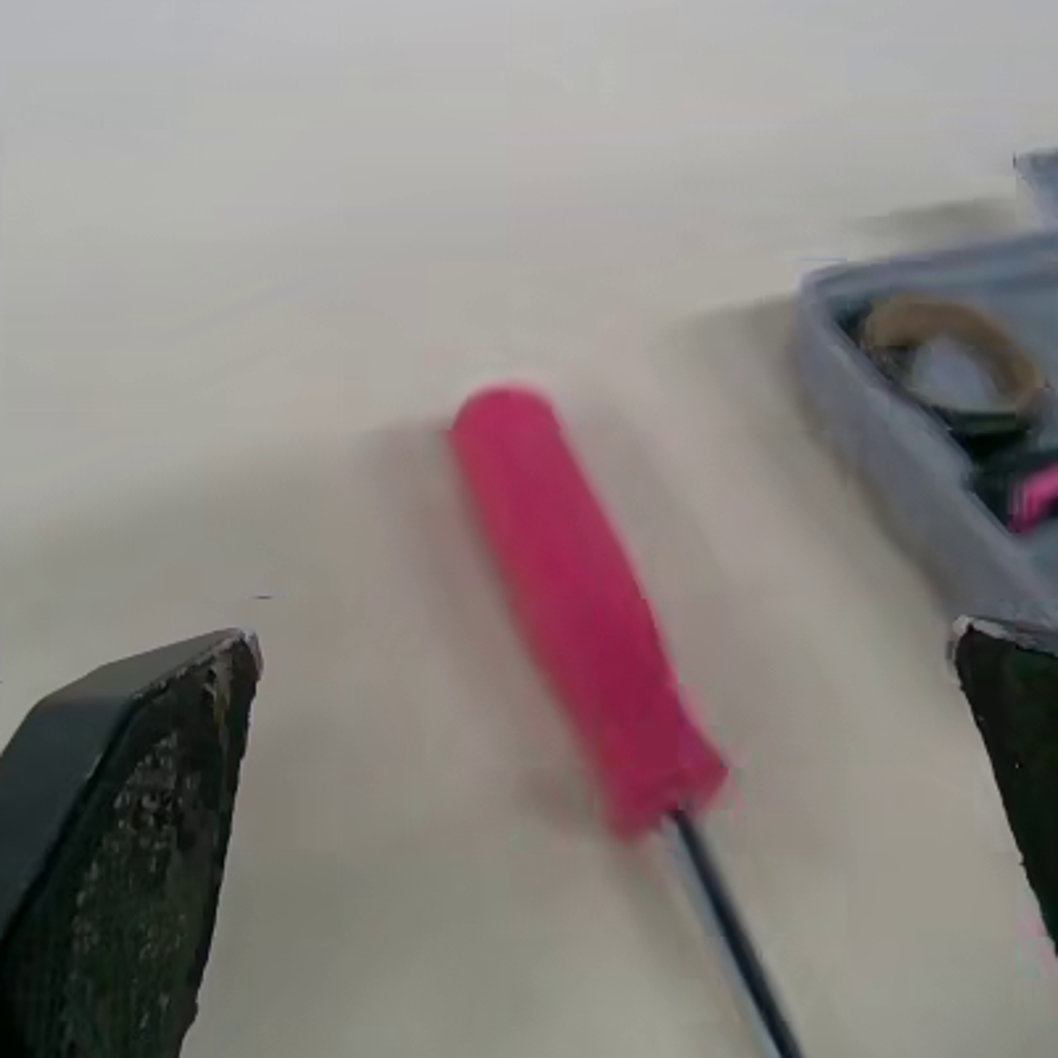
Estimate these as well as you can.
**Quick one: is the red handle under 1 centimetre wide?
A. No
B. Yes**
A. No

